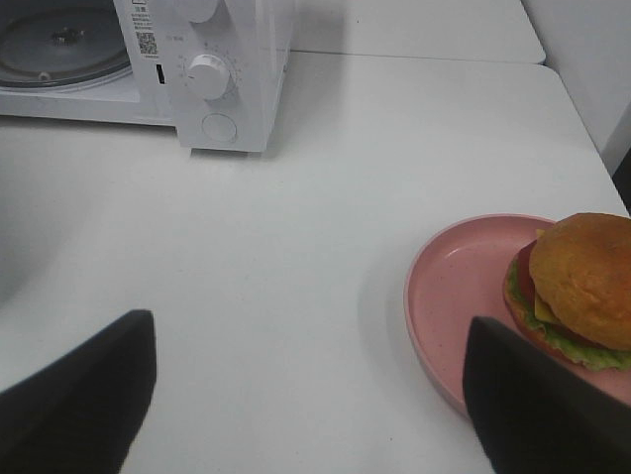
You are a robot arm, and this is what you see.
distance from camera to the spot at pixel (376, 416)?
36.0 cm
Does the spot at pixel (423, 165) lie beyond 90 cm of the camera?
nope
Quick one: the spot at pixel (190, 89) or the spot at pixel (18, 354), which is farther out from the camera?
the spot at pixel (190, 89)
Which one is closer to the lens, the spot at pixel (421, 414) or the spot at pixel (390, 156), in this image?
the spot at pixel (421, 414)
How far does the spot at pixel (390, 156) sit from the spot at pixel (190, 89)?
22.0 cm
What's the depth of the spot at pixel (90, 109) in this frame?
52.7 cm
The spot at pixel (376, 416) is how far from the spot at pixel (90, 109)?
42.1 cm
